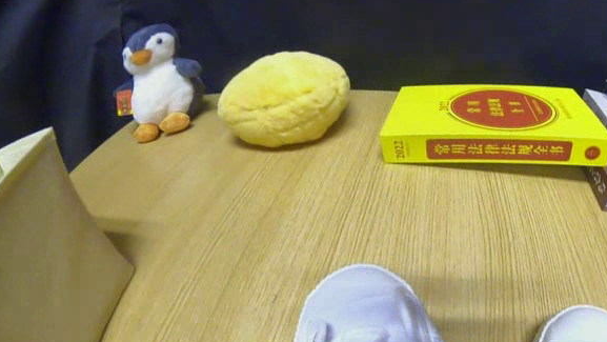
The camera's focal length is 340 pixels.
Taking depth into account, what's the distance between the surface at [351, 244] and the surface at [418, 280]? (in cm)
About 6.9 cm, straight-line.
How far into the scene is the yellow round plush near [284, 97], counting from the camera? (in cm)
Depth: 40.8 cm.
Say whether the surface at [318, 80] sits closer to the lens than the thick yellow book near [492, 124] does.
No
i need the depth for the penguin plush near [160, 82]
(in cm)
Depth: 55.4 cm.
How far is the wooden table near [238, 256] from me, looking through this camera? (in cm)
Close to 30.6 cm.
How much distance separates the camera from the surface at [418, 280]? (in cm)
Maybe 24.1 cm.
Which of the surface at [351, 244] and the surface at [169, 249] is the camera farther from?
That's the surface at [169, 249].
